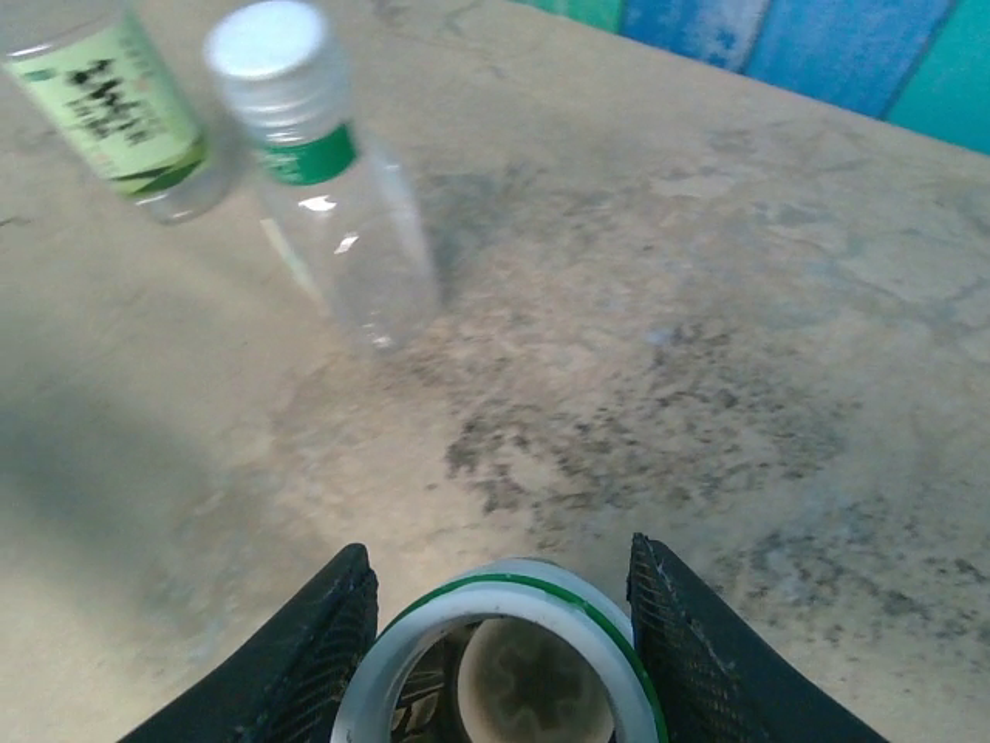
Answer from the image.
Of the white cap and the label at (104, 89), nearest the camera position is the white cap.
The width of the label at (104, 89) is 0.06 metres.
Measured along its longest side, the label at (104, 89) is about 0.08 metres.
